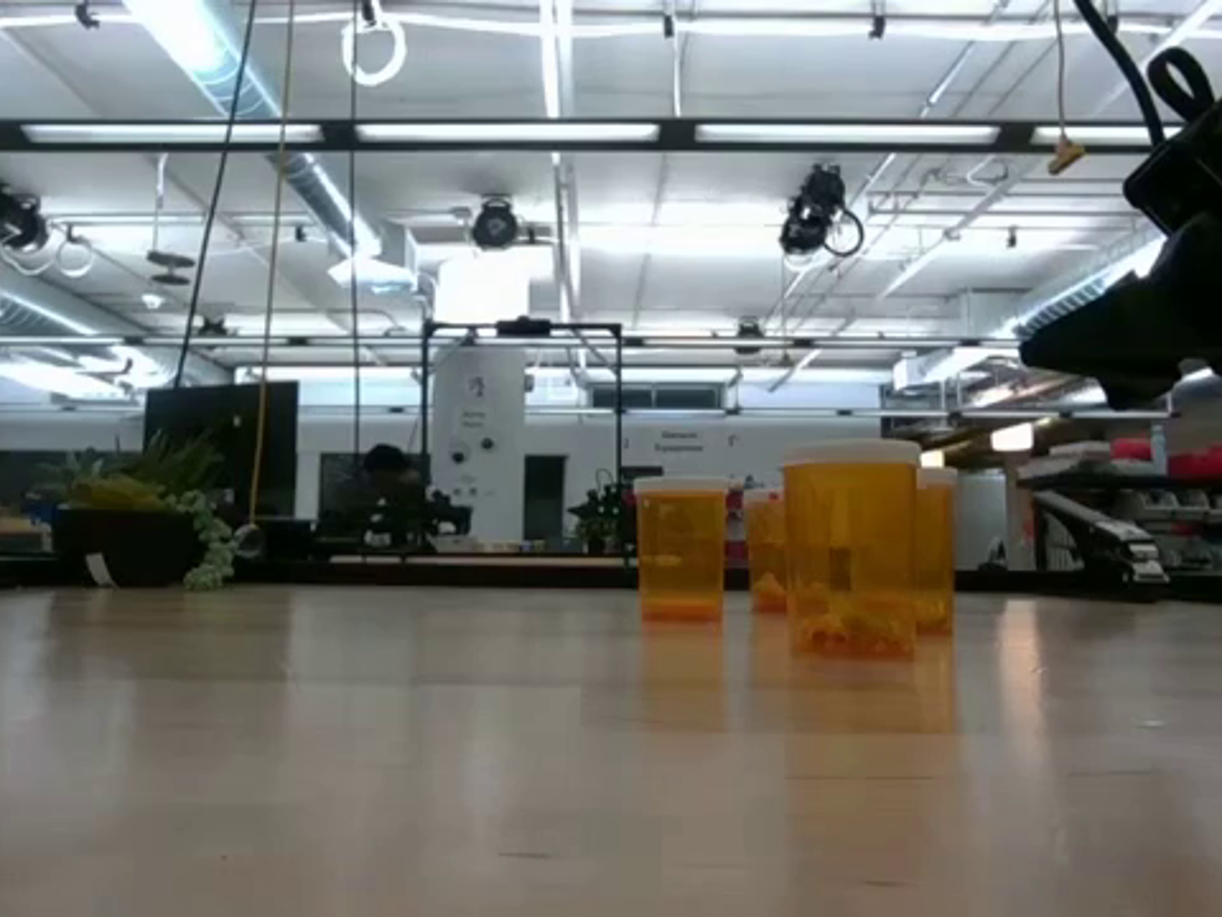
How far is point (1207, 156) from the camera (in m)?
0.370
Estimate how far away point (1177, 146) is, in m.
0.374
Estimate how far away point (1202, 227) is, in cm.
34.5
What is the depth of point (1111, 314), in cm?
36.4
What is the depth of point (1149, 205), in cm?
41.1
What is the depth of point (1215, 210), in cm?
38.1
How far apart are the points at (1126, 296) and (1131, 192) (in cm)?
9.0
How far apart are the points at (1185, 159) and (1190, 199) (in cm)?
2.1
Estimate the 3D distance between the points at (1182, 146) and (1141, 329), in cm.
8.9
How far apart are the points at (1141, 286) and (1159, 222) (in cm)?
7.9
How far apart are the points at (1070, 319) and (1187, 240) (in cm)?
5.3
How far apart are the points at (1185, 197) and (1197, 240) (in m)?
0.057
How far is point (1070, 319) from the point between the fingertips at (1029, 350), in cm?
2.1
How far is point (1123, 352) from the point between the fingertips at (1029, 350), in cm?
3.7
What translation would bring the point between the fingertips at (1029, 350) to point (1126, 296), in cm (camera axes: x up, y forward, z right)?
2.0, -2.2, 3.0
